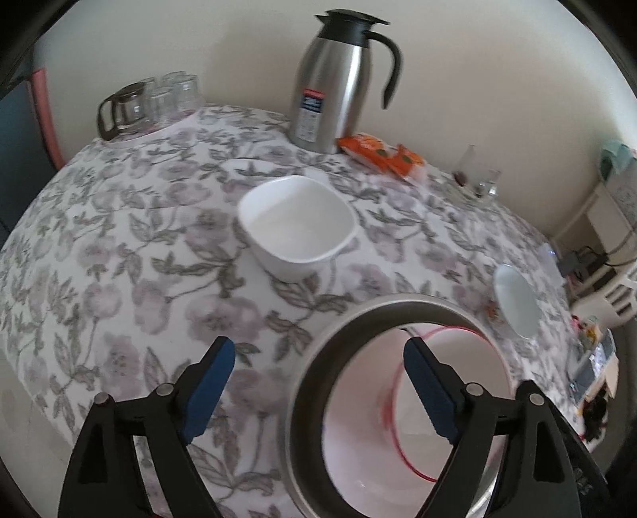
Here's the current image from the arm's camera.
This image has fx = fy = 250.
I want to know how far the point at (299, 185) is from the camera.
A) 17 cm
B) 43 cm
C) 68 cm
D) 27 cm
D
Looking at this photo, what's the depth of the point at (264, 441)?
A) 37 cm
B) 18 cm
B
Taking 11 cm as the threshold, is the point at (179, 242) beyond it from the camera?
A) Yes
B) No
A
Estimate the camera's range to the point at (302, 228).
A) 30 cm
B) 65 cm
A
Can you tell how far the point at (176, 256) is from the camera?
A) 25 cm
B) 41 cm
A
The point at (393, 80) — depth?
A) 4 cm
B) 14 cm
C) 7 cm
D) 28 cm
D
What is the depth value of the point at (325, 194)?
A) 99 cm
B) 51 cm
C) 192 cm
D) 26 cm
D
